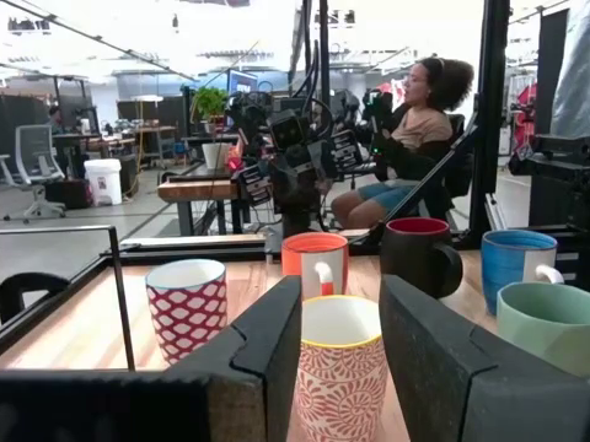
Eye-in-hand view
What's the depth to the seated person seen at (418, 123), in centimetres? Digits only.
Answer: 203.6
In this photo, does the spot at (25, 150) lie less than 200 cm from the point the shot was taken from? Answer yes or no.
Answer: no
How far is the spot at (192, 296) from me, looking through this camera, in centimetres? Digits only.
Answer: 39.3
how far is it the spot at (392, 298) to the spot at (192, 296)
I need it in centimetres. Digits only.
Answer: 33.0
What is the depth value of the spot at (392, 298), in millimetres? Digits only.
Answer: 91
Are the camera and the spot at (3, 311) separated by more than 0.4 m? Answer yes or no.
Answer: yes
